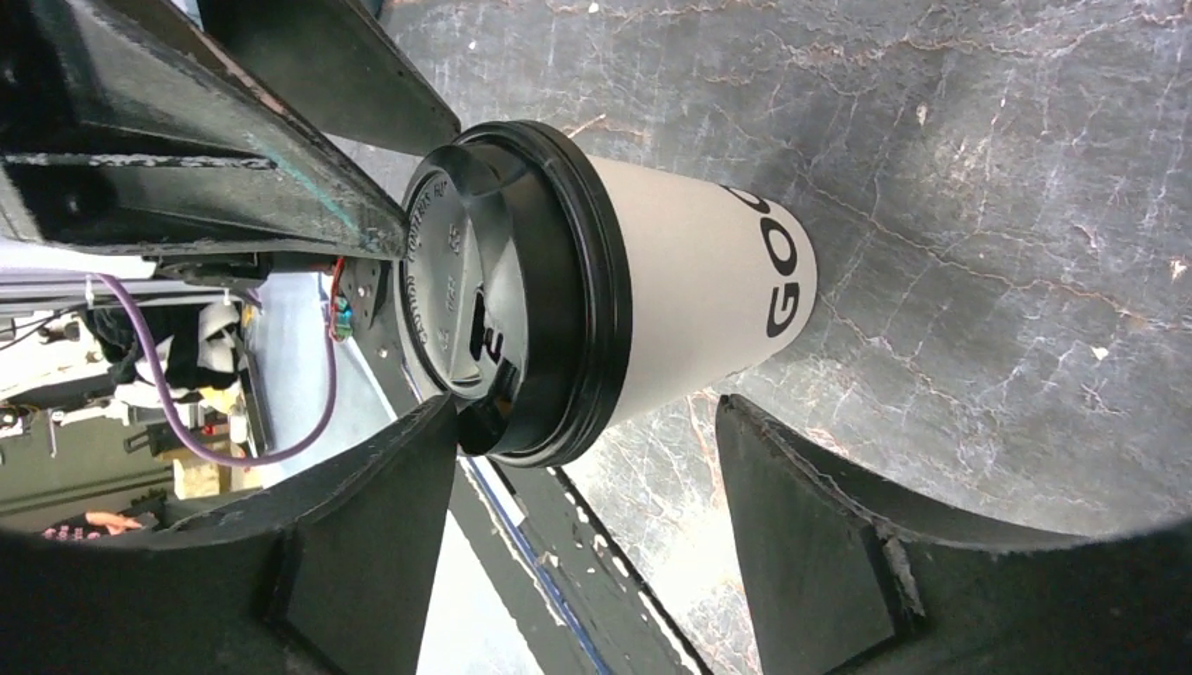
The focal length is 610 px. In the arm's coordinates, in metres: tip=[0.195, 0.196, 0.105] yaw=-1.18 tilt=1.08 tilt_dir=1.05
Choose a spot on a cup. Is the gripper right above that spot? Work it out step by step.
Cup: pixel (606, 280)
Going straight down, the gripper lands at: (586, 407)
Offset right in the image ≈ 0.018 m
Offset up in the image ≈ 0.033 m
Image right, in the arm's axes = (cos(yaw), sin(yaw)) = (cos(-1.18), sin(-1.18)) = (0.381, -0.925)
Image up, in the arm's axes = (-sin(yaw), cos(yaw)) = (0.925, 0.381)
Move = offset right * image right + offset up * image up = 0.018 * (0.381, -0.925) + 0.033 * (0.925, 0.381) = (0.037, -0.004) m
Target = tip + move = (0.195, 0.196) + (0.037, -0.004) = (0.232, 0.192) m
Length of the move = sqrt(0.037^2 + (-0.004)^2) = 0.037 m
Lined up (within 0.02 m)? 0.037 >= 0.02, so no
